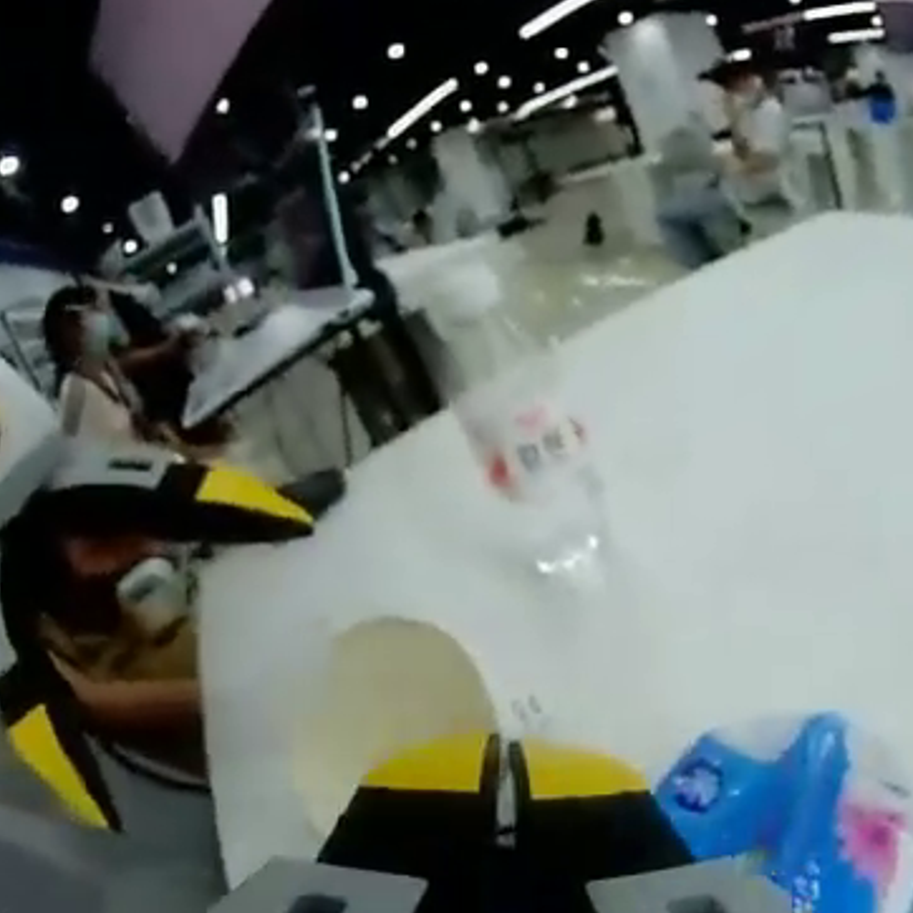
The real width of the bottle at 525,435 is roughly 6 centimetres.
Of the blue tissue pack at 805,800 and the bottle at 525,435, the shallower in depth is the blue tissue pack.
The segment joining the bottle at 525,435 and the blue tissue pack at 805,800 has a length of 20 centimetres.
